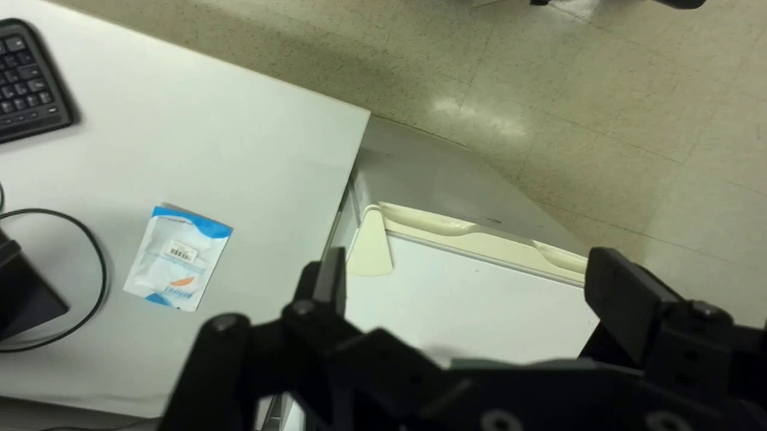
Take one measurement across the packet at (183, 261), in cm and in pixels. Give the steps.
Real span ≈ 13.9 cm
Edge pixels: (141, 245), (211, 272)
Span in the image = √((211 − 141)² + (272 − 245)²) = 75 px
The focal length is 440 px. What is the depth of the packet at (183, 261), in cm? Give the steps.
Depth = focal length × real span / span in the image = 440 × 13.9 / 75 = 81.5 cm
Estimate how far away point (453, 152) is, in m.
1.446
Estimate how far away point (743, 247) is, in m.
2.001
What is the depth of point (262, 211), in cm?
84.9
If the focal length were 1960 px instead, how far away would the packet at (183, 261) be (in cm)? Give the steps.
Depth = focal length × real span / span in the image = 1960 × 13.9 / 75 = 363.3 cm
